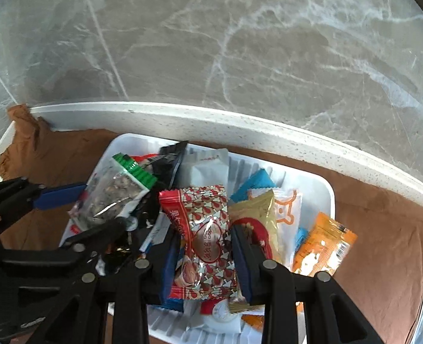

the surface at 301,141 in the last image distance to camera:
16 centimetres
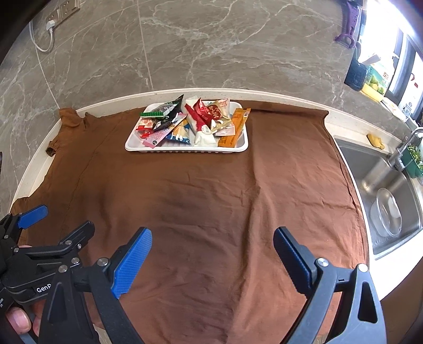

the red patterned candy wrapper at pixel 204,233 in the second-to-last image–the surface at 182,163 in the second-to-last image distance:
7 centimetres
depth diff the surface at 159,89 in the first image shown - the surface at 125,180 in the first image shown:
3 centimetres
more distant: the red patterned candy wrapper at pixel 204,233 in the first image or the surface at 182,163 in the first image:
the surface at 182,163 in the first image
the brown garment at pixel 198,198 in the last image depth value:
29 centimetres
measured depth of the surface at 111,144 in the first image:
20 centimetres
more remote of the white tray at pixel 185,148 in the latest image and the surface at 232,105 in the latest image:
the surface at 232,105 in the latest image
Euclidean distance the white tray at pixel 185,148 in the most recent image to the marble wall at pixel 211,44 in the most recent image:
27 centimetres
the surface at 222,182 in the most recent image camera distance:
30 centimetres
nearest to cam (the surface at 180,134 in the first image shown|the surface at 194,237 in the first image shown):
the surface at 194,237 in the first image shown
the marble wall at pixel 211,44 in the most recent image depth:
29 centimetres
